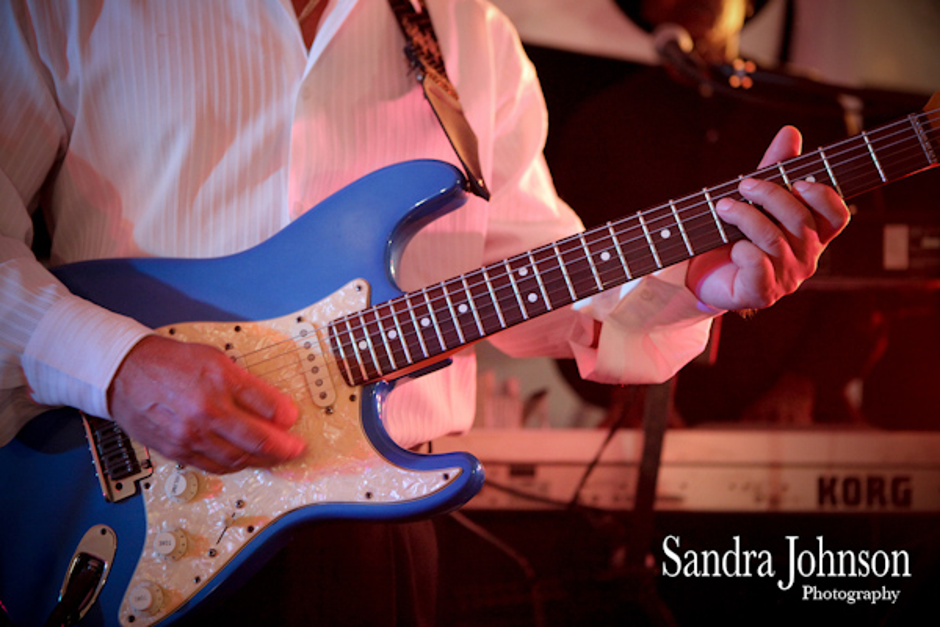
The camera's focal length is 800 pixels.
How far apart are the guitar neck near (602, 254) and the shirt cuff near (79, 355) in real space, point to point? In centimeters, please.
38.8 centimeters
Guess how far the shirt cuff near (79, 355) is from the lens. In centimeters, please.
57.4 centimeters
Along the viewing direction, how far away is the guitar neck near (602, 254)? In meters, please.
0.595 meters
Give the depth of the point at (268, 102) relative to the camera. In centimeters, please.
69.5 centimeters
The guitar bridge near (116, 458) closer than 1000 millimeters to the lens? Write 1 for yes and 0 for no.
1
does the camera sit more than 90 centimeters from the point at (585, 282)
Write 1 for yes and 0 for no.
0
